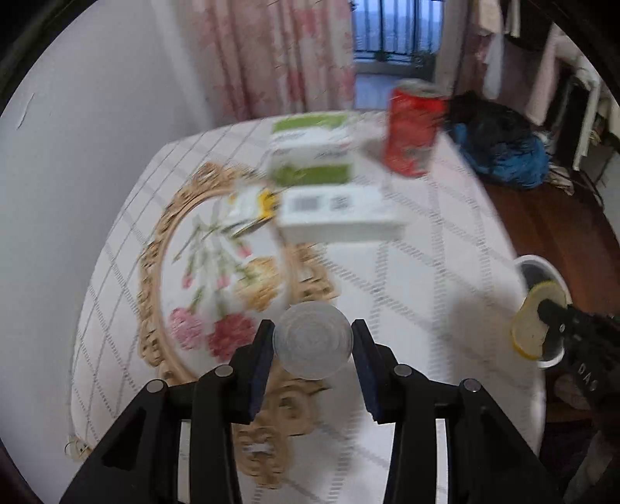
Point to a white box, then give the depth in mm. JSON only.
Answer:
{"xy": [341, 213], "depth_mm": 204}

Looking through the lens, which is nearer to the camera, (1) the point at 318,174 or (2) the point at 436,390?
(2) the point at 436,390

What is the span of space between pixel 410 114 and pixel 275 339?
9.38 inches

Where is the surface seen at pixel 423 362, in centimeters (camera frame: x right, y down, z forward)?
(9.1, 8.0, 16.5)

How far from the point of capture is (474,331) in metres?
0.169

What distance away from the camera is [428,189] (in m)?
0.255

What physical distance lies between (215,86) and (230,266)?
862 mm

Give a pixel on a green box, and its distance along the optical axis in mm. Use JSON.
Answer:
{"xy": [310, 153], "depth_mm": 230}

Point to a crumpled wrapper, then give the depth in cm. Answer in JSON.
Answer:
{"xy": [252, 206], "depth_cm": 24.5}

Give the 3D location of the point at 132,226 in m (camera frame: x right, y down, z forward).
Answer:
(-0.272, -0.056, 0.284)

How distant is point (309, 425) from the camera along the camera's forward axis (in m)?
0.152

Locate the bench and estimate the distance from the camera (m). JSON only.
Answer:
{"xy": [426, 271], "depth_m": 0.203}

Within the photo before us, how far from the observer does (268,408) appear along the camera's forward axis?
6.34 inches

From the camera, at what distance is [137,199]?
0.316 m

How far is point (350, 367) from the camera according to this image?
172mm

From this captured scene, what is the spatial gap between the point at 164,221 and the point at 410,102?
0.330 metres

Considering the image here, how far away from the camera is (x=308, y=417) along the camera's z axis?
15.5 cm

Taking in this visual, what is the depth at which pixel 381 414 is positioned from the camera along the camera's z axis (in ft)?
0.203

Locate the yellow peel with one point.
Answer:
(533, 322)

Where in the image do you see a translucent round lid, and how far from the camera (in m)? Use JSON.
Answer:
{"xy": [312, 340], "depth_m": 0.123}

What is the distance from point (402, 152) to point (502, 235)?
0.509 feet

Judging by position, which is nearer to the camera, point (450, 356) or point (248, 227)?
point (450, 356)

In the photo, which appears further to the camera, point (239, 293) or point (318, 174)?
point (318, 174)
